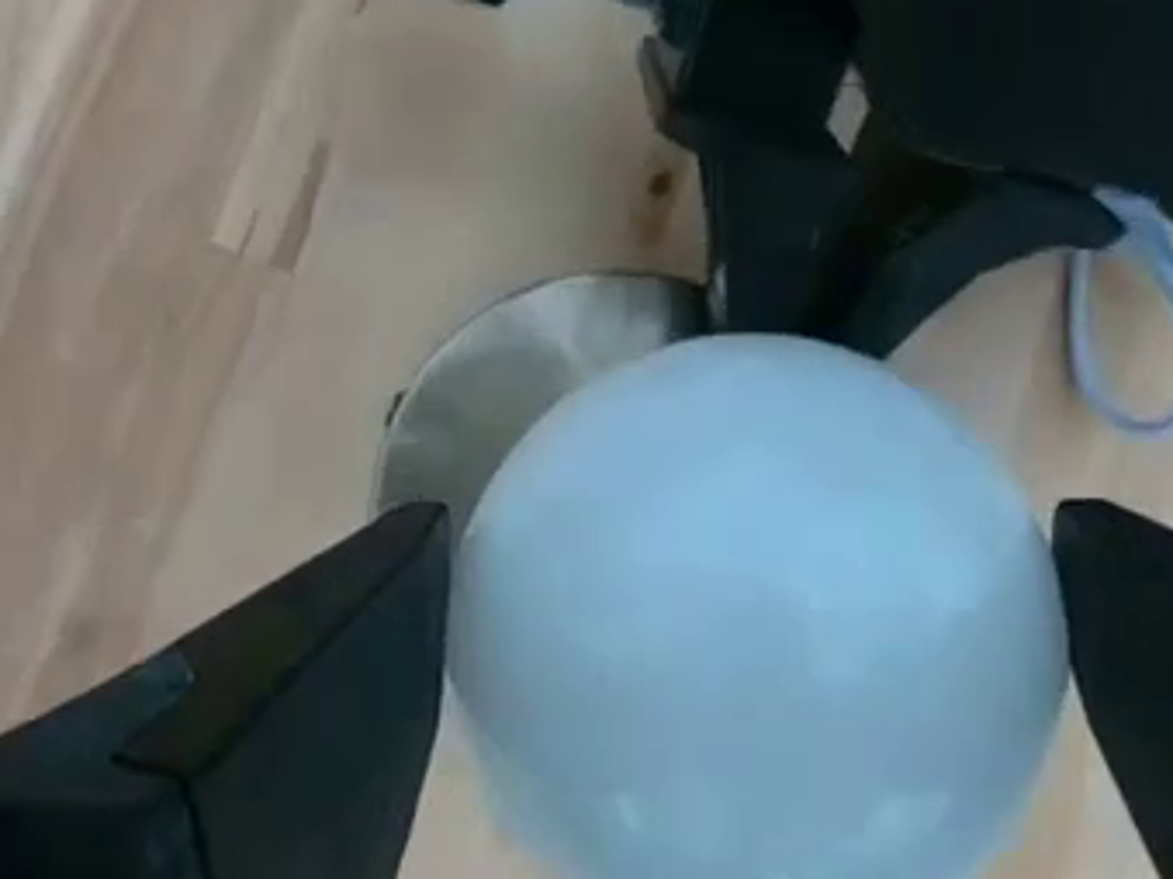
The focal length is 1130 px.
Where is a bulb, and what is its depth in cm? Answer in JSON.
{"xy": [762, 628], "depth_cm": 8.8}
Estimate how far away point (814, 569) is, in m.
0.090
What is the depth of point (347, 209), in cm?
22.9
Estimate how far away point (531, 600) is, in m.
0.094
